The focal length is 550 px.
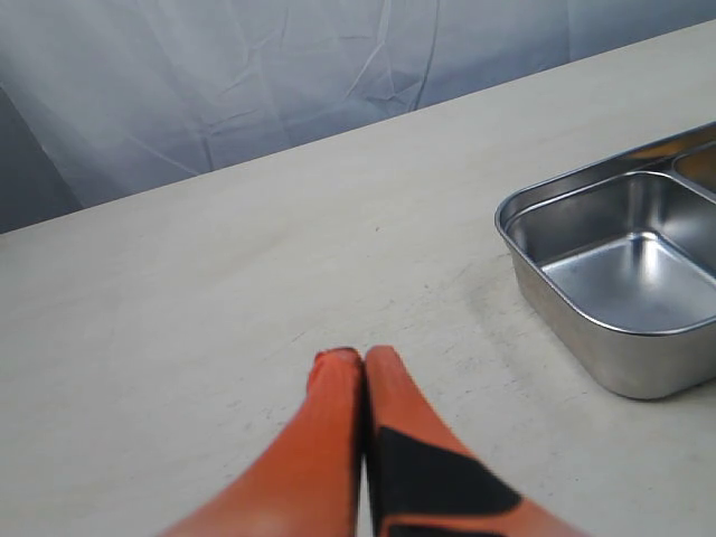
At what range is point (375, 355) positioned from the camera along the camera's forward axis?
11.1 cm

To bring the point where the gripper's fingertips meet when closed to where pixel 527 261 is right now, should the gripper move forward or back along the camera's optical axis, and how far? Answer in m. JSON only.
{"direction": "forward", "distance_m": 0.204}

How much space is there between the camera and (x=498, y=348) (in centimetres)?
35.2

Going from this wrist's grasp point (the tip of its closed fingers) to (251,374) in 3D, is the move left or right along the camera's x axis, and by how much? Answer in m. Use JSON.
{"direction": "left", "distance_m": 0.075}

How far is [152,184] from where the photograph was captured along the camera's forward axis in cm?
75.6

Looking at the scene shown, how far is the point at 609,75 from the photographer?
2.122ft

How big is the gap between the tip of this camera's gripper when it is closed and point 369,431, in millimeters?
21

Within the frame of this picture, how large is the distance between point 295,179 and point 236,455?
0.35 metres

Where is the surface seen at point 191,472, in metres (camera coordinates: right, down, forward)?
(-0.098, 0.137, 0.331)

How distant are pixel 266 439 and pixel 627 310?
240mm

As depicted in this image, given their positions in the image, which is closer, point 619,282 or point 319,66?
point 619,282

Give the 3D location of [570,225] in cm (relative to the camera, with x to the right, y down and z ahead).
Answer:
(15.2, -1.3, 39.4)

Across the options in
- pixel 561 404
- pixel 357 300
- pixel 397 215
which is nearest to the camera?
pixel 561 404

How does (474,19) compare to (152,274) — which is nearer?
(152,274)

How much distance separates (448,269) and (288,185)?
25.1 centimetres

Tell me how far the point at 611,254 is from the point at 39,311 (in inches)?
19.56

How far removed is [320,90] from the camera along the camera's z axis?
72.4 cm

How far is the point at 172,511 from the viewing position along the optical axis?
312 mm

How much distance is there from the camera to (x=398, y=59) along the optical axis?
2.371 feet

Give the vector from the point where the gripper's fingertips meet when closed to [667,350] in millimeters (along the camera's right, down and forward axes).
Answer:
(146, 19, 145)

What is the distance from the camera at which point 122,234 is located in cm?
61.2

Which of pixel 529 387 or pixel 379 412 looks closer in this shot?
pixel 379 412

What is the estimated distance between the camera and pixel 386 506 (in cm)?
6.5

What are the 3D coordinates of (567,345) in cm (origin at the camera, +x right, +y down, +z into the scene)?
(12.6, 6.1, 33.2)

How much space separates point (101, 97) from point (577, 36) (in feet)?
2.04

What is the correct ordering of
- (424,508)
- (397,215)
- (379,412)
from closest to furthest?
(424,508)
(379,412)
(397,215)

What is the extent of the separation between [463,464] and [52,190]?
2.602 feet
